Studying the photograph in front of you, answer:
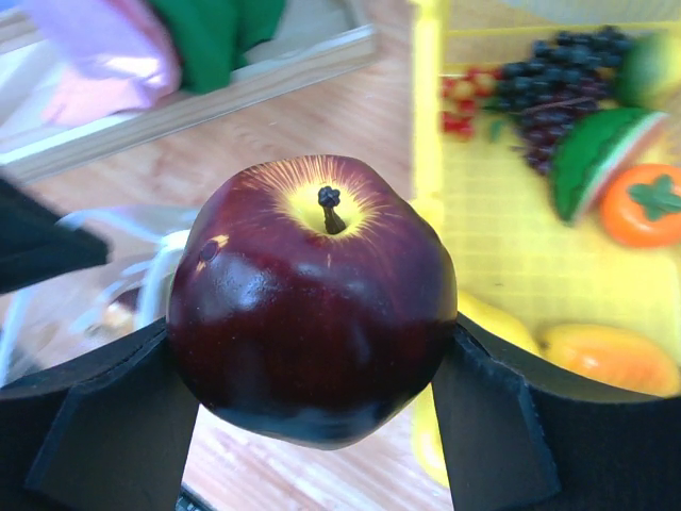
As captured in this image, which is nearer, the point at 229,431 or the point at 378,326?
the point at 378,326

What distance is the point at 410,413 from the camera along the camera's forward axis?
438 mm

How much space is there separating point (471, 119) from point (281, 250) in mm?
460

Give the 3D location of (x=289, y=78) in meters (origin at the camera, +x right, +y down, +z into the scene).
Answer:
(-0.060, -0.220, 0.520)

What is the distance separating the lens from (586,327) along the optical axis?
1.300 ft

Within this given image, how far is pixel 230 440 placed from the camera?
1.480 ft

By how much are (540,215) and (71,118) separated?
622 millimetres

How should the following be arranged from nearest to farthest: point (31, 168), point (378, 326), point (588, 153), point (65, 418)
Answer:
1. point (65, 418)
2. point (378, 326)
3. point (588, 153)
4. point (31, 168)

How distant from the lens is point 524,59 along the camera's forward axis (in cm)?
47.1

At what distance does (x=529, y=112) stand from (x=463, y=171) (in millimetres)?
93

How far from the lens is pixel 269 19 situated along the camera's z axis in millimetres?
554

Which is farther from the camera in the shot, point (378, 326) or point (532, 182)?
point (532, 182)

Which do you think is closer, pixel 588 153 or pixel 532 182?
pixel 588 153

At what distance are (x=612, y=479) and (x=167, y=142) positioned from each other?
1.937 feet

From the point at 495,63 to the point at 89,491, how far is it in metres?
0.55

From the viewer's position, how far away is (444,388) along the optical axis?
0.12 metres

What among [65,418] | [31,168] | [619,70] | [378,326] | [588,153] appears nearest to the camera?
[65,418]

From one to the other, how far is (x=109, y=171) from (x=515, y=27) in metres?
0.55

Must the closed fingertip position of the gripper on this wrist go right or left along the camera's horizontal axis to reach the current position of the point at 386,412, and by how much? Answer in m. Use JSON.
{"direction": "right", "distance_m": 0.019}

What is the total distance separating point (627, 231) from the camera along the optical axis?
40.4cm

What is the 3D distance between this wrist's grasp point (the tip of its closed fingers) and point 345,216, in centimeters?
5.3

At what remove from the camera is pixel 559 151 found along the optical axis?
0.44 meters

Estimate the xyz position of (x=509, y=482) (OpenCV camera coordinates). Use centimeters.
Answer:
(3.2, 4.2, 7.5)

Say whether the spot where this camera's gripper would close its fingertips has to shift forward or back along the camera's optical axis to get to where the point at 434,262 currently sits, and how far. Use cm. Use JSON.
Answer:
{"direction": "back", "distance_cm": 4.4}

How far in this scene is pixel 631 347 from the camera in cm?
37.3

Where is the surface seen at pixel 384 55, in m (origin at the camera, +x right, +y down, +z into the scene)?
(0.062, -0.258, 0.540)

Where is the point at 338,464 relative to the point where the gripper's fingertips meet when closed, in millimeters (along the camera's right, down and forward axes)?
(8, 203, 284)
